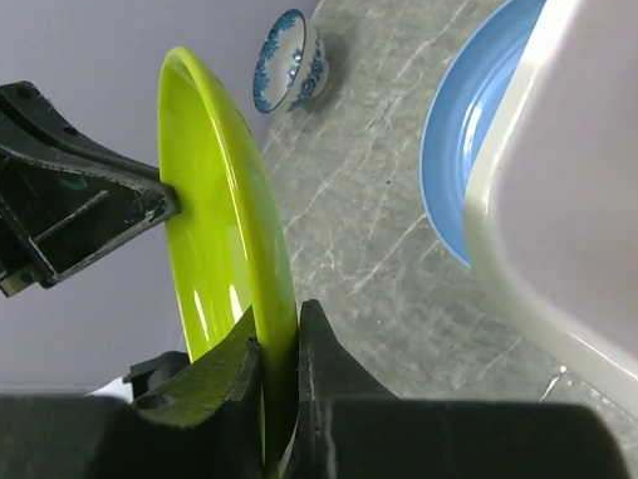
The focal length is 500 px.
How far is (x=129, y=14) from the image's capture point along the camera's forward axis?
1.896 feet

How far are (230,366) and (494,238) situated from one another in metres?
0.09

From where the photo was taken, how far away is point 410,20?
470mm

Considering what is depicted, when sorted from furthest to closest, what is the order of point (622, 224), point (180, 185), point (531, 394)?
point (531, 394), point (180, 185), point (622, 224)

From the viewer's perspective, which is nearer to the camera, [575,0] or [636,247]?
[575,0]

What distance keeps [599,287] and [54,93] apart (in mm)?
618

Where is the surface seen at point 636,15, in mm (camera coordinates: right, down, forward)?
(93, -65, 147)

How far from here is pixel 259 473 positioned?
0.262ft

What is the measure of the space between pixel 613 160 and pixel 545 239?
1.48 inches

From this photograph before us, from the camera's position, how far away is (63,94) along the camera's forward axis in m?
0.59

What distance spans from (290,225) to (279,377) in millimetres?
495

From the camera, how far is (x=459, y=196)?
14.27 inches

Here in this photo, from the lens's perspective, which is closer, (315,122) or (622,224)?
(622,224)

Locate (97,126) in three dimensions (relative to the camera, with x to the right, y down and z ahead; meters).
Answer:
(-0.281, -0.143, 0.617)

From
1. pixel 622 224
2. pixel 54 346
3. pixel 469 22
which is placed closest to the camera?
pixel 622 224

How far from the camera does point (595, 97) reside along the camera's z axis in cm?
15.3

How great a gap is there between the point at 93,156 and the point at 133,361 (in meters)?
0.66

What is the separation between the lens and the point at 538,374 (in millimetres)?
307

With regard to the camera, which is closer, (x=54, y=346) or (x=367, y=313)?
(x=367, y=313)

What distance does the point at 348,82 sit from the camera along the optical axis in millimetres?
540

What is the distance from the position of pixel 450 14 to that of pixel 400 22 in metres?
0.07

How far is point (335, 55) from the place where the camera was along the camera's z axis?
1.870 feet

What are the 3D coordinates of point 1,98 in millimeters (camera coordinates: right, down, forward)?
(-162, -72, 246)
